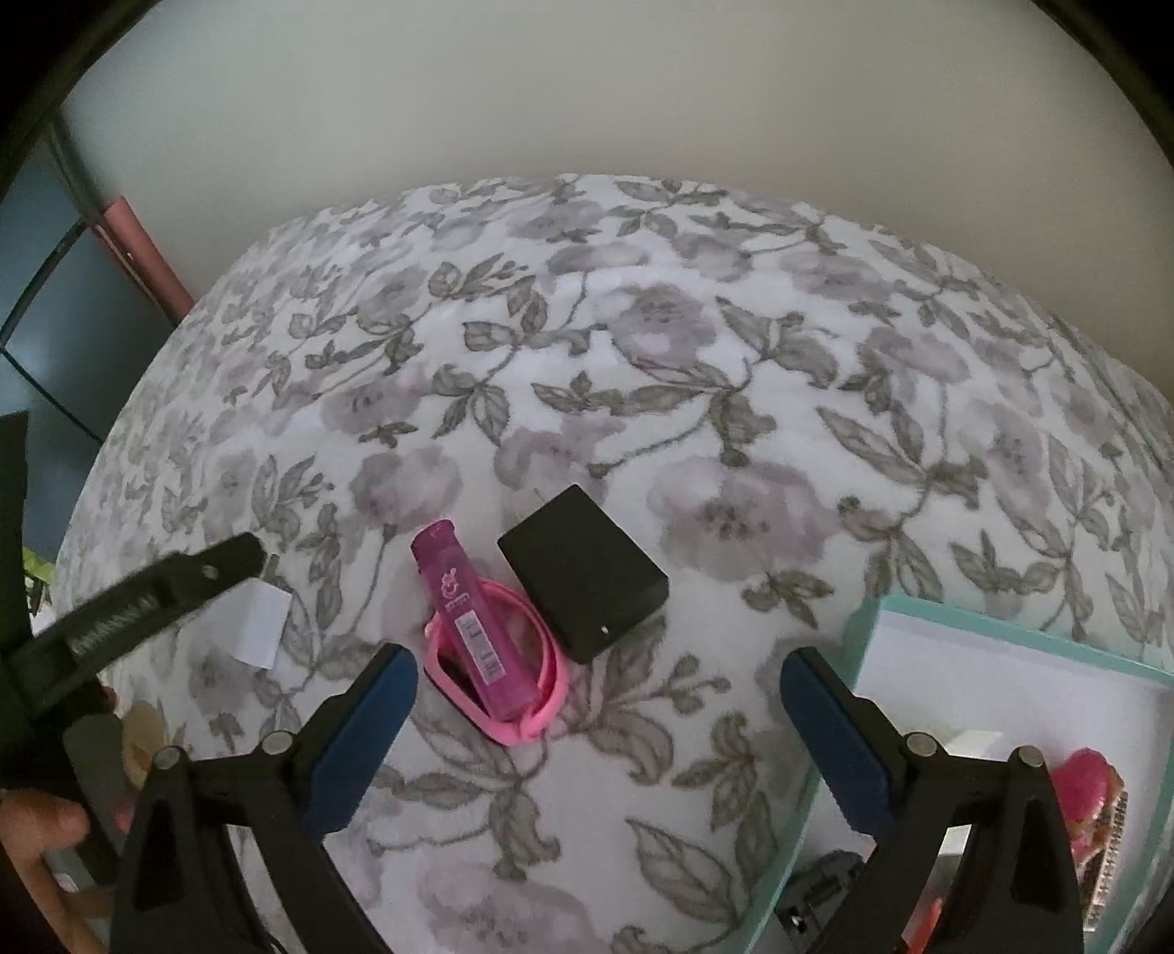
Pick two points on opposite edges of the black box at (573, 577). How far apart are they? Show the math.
Physical size: about 4.0 cm
Endpoints: (535, 606), (630, 537)
Size in pixels = sqrt((630 - 535)^2 + (606 - 537)^2) = 117 px
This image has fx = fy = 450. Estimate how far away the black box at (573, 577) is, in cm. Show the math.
Distance from the camera = focal length * physical size / size in pixels = 450 * 4.0 / 117 = 15.4 cm
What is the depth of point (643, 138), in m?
0.30
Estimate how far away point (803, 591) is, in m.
0.16
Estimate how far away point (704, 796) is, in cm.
13.9
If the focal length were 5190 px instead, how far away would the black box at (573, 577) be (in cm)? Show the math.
Distance from the camera = focal length * physical size / size in pixels = 5190 * 4.0 / 117 = 177.4 cm
